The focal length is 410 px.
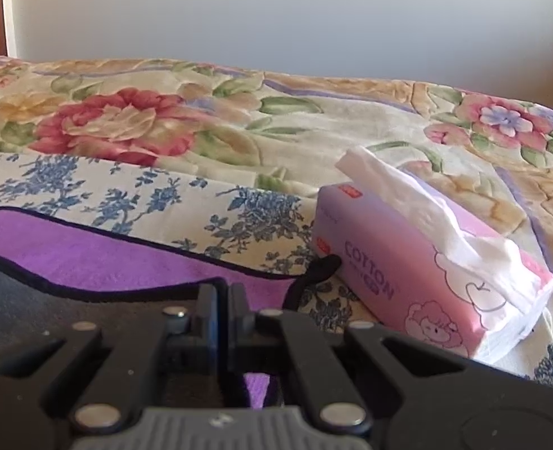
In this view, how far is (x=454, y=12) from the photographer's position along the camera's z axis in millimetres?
1249

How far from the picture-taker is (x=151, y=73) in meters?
0.728

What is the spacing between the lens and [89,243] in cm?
29.5

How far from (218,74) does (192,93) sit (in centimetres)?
9.0

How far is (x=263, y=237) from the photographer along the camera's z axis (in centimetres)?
33.5

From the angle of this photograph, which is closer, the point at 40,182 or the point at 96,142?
the point at 40,182

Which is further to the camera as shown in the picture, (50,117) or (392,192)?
(50,117)

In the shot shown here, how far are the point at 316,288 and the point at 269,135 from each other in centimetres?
32.5

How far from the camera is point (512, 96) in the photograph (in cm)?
136.0

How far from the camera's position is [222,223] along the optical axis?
345mm

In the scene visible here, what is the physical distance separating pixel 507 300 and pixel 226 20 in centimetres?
150.1

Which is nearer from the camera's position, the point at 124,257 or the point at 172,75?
the point at 124,257

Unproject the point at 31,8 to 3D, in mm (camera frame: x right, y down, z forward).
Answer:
(-1105, -992, 1486)

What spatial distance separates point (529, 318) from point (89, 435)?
25.6cm

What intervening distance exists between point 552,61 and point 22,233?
170.0 centimetres

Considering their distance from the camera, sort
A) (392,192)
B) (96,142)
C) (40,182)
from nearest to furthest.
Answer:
1. (392,192)
2. (40,182)
3. (96,142)

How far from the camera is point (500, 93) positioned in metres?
1.364

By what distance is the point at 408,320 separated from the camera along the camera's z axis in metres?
0.233

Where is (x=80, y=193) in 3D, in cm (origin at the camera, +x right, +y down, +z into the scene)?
(-18.4, -2.8, 36.3)

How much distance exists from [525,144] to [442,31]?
0.903 metres

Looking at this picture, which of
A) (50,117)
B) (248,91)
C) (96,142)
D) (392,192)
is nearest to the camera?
(392,192)

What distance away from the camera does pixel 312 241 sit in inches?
12.51

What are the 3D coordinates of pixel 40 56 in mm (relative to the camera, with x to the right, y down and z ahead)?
(-1094, -789, 1616)
